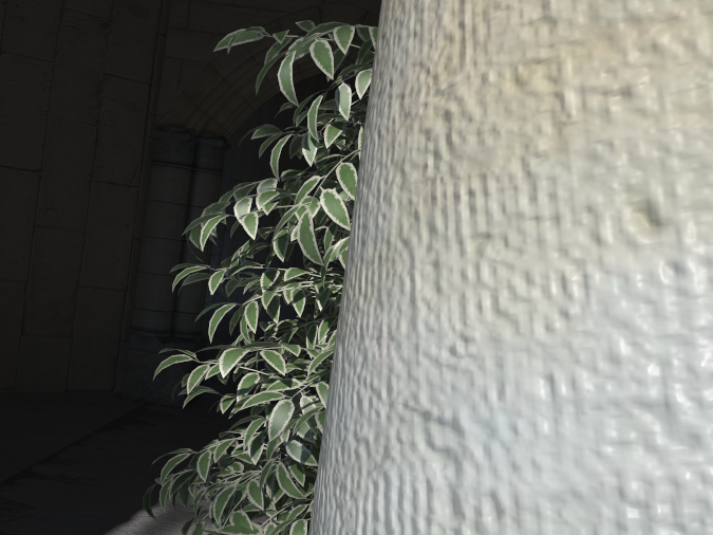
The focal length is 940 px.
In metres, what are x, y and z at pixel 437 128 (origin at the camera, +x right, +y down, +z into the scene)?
(0.02, -0.03, 0.22)

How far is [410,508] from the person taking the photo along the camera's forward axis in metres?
0.22

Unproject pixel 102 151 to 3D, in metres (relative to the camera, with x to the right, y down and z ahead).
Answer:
(-1.61, -0.74, 5.89)

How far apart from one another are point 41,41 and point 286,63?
4.86 metres

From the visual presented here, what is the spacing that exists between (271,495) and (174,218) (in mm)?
4720

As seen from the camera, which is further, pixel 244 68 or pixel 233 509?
pixel 244 68

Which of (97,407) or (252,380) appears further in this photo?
(97,407)

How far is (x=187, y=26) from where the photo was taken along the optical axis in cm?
592

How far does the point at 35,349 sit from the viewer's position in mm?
5763

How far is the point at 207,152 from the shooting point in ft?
19.8

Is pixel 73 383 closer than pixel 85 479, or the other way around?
pixel 85 479

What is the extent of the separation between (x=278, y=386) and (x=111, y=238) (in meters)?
4.93

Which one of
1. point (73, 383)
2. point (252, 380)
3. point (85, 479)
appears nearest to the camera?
point (252, 380)

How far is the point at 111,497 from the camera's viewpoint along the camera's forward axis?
154 inches

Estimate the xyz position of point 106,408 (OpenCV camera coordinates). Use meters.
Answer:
(-1.51, 0.85, 5.61)

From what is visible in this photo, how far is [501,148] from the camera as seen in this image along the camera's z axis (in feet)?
0.67

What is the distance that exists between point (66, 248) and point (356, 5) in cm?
238

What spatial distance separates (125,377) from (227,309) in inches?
189

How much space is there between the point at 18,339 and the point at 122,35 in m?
2.02

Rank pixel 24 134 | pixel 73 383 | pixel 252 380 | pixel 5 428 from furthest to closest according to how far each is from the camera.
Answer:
pixel 73 383
pixel 24 134
pixel 5 428
pixel 252 380

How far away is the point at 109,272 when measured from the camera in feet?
19.7

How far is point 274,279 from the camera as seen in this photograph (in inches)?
56.3

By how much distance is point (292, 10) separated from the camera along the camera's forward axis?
5.88 m
